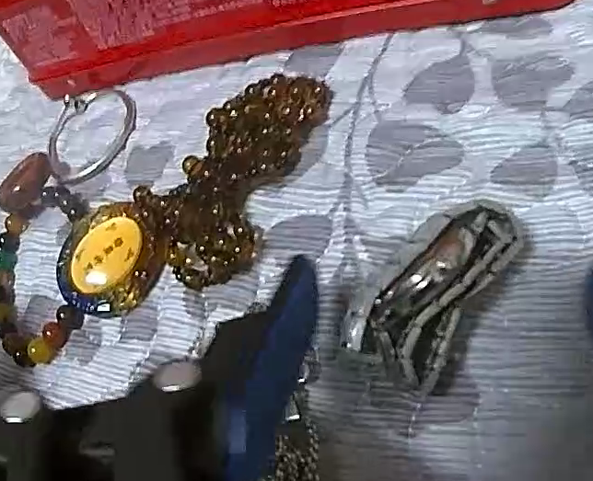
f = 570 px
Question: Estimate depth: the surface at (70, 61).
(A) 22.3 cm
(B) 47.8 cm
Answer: (A) 22.3 cm

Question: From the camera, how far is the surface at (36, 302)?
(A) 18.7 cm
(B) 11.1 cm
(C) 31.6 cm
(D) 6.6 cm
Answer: (A) 18.7 cm

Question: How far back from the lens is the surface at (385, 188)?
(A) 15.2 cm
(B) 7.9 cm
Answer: (A) 15.2 cm

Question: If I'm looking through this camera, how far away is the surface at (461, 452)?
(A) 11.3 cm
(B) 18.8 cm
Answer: (A) 11.3 cm

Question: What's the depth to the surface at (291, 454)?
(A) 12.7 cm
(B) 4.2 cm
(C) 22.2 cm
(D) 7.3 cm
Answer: (A) 12.7 cm

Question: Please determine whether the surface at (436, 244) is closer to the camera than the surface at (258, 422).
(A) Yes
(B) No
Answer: (B) No

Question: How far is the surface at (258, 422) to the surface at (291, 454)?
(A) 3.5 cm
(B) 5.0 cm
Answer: (B) 5.0 cm

